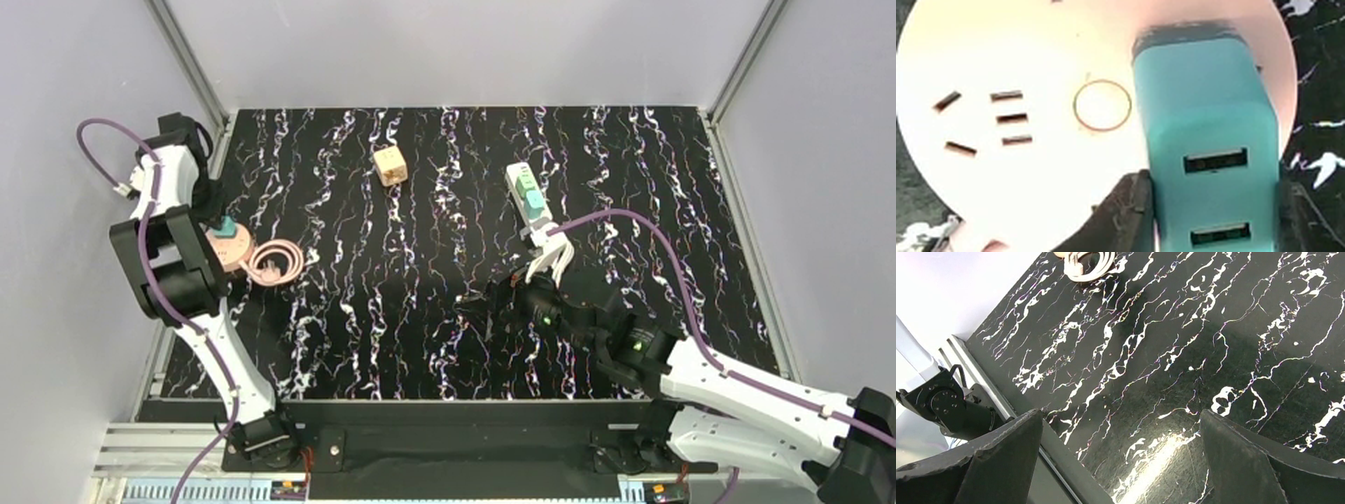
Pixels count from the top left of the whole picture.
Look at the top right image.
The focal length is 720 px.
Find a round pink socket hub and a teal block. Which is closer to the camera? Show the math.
Round pink socket hub: pixel (1003, 55), depth: about 17.1 cm
Teal block: pixel (1207, 142), depth: about 14.0 cm
Comparison: 14.0 < 17.1
Closer: teal block
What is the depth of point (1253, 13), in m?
0.176
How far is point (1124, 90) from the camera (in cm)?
18.0
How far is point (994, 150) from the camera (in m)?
0.182
